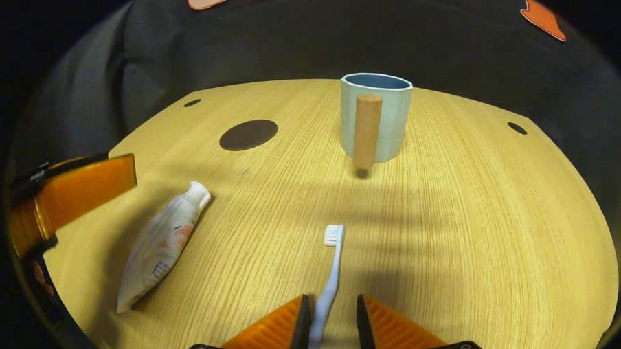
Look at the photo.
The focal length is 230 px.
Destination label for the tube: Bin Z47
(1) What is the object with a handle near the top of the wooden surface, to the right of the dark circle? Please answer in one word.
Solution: Mug
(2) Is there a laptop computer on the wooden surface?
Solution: No, there is not.
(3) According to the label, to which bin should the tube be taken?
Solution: The tube should be taken to bin Z47.
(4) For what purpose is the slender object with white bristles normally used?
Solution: It is normally used for cleaning teeth.
(5) Which has the larger distance to the camera, the cup at column 375, row 117 or the spot at pixel column 275, row 51?
Solution: The spot at pixel column 275, row 51.
